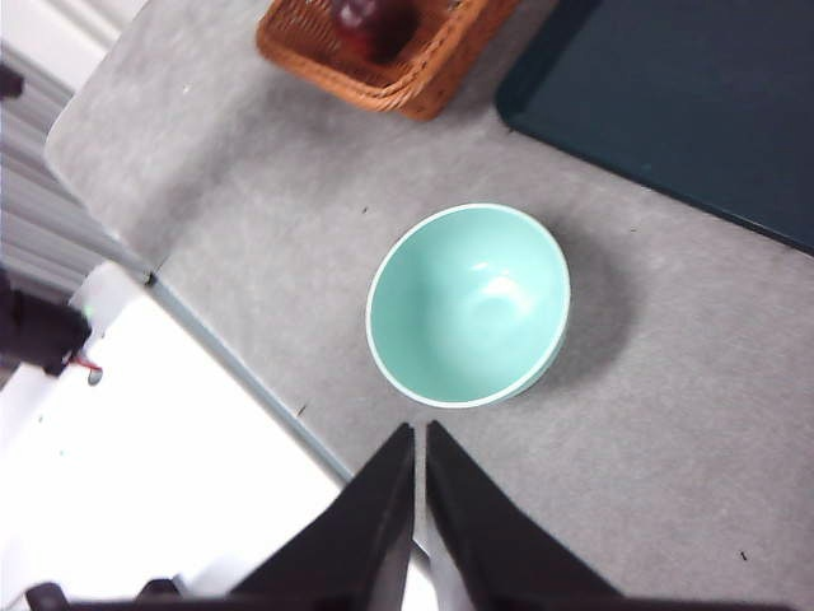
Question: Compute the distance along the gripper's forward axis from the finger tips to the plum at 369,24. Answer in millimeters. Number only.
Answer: 385

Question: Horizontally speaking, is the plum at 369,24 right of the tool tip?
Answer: no

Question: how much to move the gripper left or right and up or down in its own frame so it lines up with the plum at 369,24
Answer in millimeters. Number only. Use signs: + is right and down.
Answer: (-37, -112)

